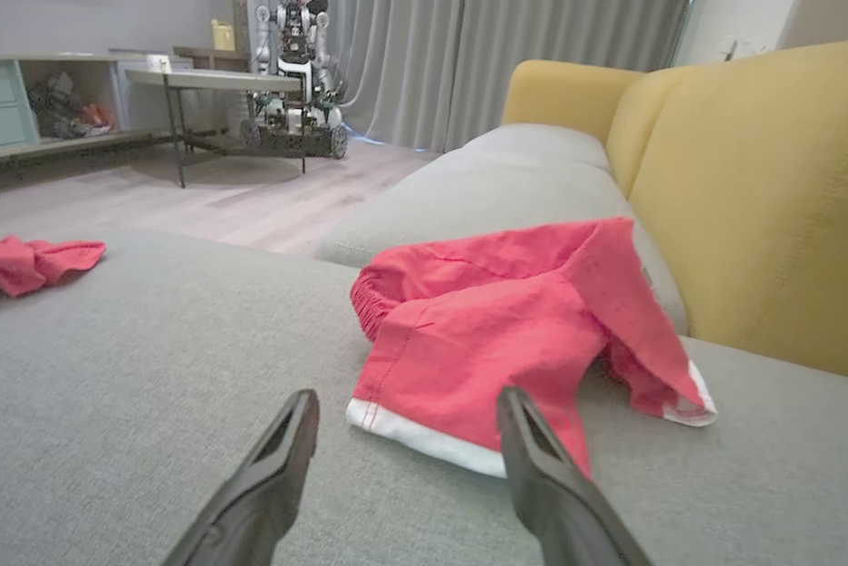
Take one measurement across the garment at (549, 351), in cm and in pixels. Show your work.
Real size ≈ 19.3 cm
Opposite edges: (360, 379), (674, 333)
Size in the image = √((674 - 360)² + (379 - 333)²) = 317 px
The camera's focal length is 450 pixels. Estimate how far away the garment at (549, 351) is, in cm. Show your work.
Distance from the camera = focal length · real size / size in the image = 450 · 19.3 / 317 = 27.4 cm
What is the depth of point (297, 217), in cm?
180.9
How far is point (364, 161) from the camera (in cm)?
289.2
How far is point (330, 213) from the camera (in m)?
1.897
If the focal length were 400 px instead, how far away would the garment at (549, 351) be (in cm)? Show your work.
Distance from the camera = focal length · real size / size in the image = 400 · 19.3 / 317 = 24.4 cm
